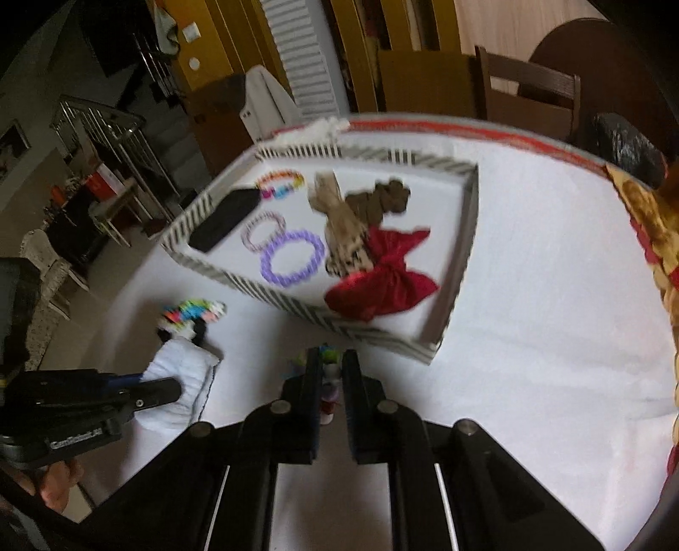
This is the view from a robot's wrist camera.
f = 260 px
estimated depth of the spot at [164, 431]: 148 millimeters
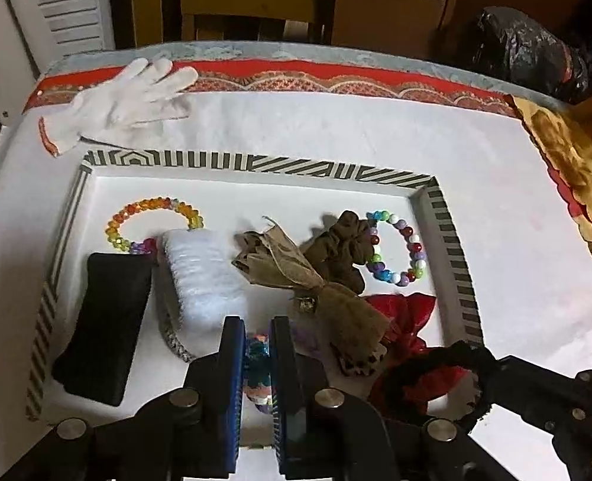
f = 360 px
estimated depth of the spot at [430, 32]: 845 millimeters
